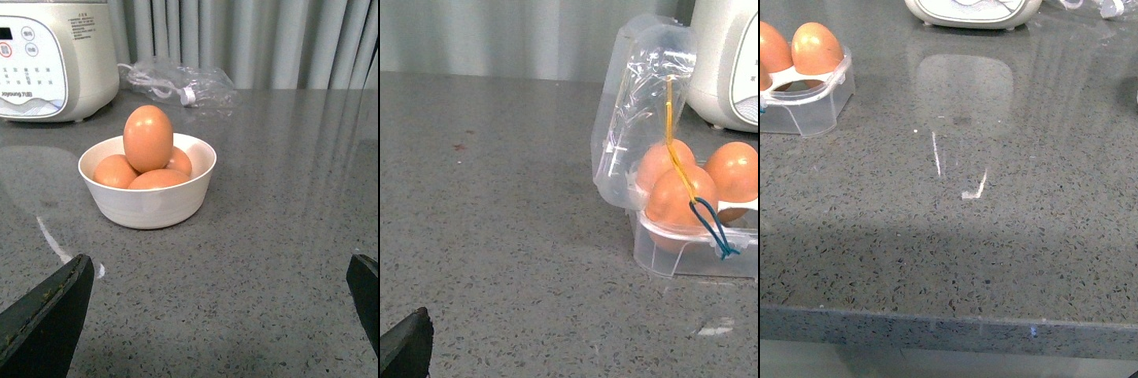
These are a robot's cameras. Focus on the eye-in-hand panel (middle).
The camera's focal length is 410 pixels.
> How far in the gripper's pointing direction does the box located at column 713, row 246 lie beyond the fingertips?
about 0.124 m
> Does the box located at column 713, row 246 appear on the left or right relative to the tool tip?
right
